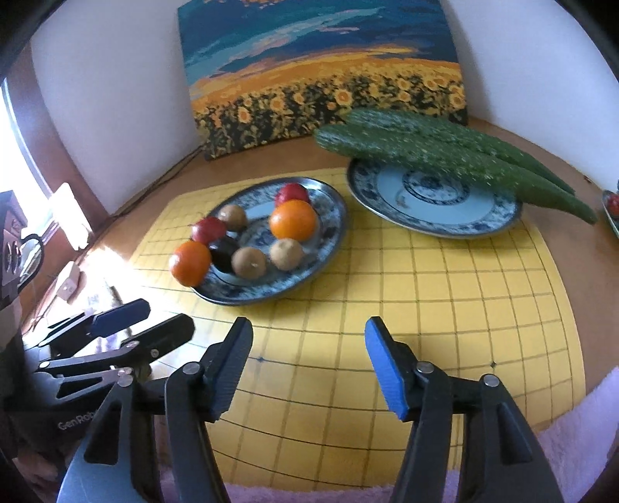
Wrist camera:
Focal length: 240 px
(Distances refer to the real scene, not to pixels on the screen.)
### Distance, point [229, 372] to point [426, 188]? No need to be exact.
21 centimeters

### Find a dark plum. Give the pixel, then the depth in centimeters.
[223, 248], 17 centimeters

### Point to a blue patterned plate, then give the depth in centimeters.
[333, 232], 18 centimeters

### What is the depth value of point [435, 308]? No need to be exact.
13 centimeters

